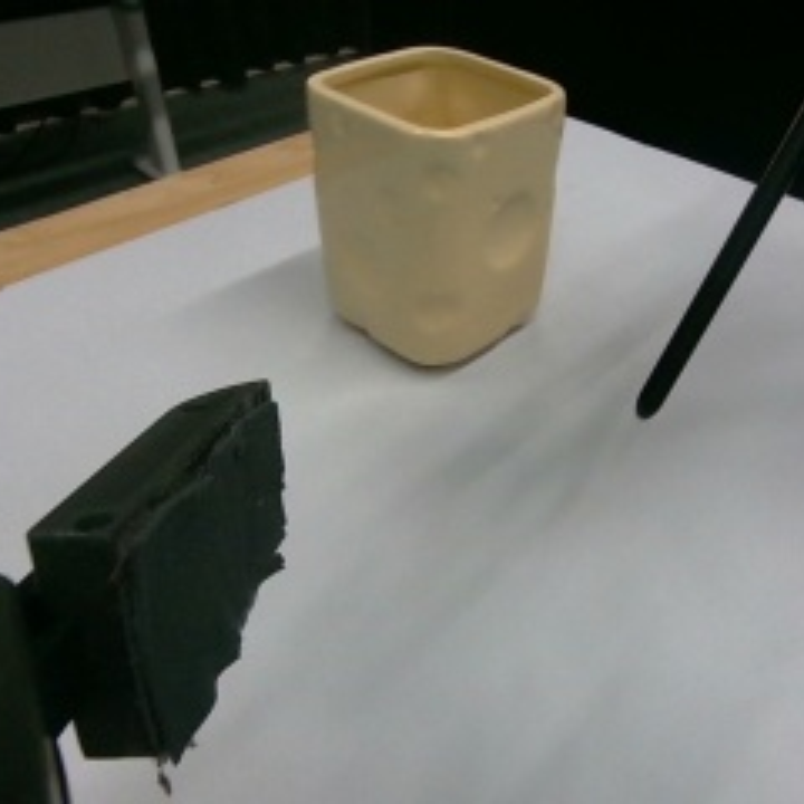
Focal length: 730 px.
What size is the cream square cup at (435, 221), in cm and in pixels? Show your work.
True size ≈ 14.1 cm
Opposite edges: (435, 48), (435, 363)
Size in pixels = 363 - 48 = 315 px
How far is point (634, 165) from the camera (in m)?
0.510
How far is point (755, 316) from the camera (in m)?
0.378
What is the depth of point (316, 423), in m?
0.298
